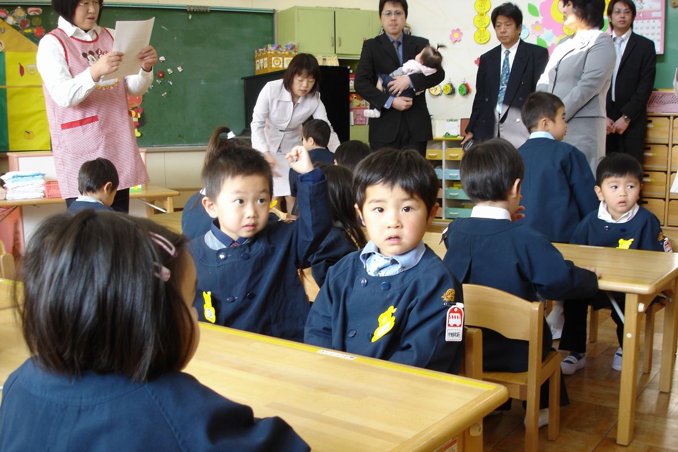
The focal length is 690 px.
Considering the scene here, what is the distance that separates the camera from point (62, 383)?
72cm

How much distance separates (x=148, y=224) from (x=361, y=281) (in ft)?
3.10

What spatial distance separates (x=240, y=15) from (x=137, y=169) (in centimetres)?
459

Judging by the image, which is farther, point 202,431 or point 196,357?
point 196,357

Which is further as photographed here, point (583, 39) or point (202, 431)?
point (583, 39)

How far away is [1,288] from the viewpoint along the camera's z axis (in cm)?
183

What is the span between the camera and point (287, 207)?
5352mm

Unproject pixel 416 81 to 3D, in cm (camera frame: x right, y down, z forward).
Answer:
(50, -94, 452)

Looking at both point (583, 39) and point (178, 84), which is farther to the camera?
point (178, 84)

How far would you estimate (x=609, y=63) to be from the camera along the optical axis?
370cm

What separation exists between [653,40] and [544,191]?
13.2 feet

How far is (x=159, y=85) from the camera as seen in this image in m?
6.91

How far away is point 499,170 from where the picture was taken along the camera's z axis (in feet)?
7.02

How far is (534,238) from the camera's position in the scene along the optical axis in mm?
2039

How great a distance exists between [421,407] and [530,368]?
0.98 meters

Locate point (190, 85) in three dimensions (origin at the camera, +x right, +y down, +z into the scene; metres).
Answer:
(-1.52, -1.43, 7.07)

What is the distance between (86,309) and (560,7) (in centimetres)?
403

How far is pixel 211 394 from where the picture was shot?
2.42 feet

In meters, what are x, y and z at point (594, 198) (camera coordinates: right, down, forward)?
(1.15, -0.12, 3.10)

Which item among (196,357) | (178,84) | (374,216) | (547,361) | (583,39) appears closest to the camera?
(196,357)

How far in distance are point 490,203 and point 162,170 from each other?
17.7ft

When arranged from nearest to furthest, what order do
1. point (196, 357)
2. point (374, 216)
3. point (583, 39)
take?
point (196, 357) < point (374, 216) < point (583, 39)

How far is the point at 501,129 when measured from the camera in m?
4.81
